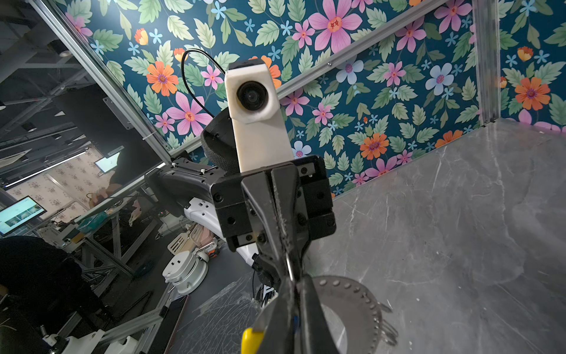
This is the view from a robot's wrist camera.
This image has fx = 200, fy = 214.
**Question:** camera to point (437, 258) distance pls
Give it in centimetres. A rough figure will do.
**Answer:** Point (437, 258) sits about 41 centimetres away.

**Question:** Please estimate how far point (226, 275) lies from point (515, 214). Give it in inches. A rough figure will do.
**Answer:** It comes to 30 inches.

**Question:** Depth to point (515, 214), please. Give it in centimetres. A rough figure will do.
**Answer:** Close to 40 centimetres.

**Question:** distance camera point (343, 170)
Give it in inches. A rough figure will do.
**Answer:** Approximately 30 inches.

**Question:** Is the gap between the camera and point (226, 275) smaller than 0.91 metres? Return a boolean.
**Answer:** True

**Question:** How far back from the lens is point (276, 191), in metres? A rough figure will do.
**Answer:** Looks like 0.14 metres.

